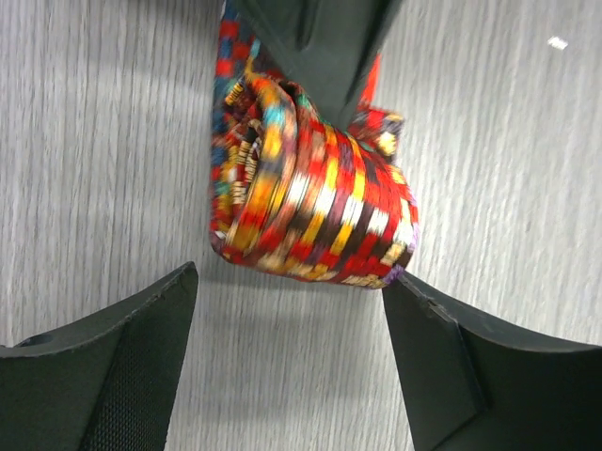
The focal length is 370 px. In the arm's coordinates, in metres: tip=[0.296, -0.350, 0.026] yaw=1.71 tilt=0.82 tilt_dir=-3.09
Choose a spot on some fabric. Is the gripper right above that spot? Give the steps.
Fabric: pixel (314, 204)
Going straight down, the gripper lands at: (293, 272)
Offset right in the picture ≈ 0.003 m
Offset up in the picture ≈ 0.027 m
Picture right, in the arm's axes = (cos(yaw), sin(yaw)) = (cos(1.71), sin(1.71)) = (-0.139, 0.990)
Picture up, in the arm's axes = (-sin(yaw), cos(yaw)) = (-0.990, -0.139)
Move = offset right × picture right + offset up × picture up = 0.003 × (-0.139, 0.990) + 0.027 × (-0.990, -0.139) = (-0.027, -0.001) m
New position = tip + move = (0.296, -0.350) + (-0.027, -0.001) = (0.269, -0.351) m
Distance to move = √((-0.027)² + (-0.001)²) = 0.027 m
Lined up (within 0.02 m)? 0.027 ≥ 0.02, so no
